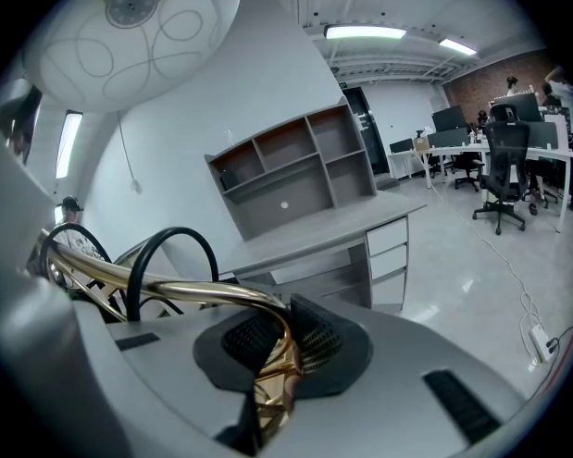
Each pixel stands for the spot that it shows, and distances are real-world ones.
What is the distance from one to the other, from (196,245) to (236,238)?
1.280 ft

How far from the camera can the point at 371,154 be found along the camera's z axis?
2.343m

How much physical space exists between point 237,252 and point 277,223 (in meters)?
0.300

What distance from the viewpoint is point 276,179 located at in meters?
0.762

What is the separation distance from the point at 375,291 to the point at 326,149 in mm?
754

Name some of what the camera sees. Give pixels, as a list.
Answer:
- shade [126,38]

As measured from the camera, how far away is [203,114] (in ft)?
2.081

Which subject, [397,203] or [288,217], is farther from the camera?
[288,217]

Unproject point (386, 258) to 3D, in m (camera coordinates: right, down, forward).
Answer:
(0.386, 0.116, 0.467)

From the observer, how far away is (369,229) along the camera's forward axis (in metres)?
0.419

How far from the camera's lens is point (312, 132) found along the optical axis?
57.1 cm

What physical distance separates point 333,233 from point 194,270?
1209 mm

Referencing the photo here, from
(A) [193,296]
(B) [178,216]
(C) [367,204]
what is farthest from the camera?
(B) [178,216]

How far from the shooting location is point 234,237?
35.74 inches

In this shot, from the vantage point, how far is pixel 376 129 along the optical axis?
2141 mm

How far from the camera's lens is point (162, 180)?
2.612 feet

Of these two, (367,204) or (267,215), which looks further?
(267,215)

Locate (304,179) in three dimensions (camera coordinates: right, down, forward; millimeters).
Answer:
(100, -283, 756)
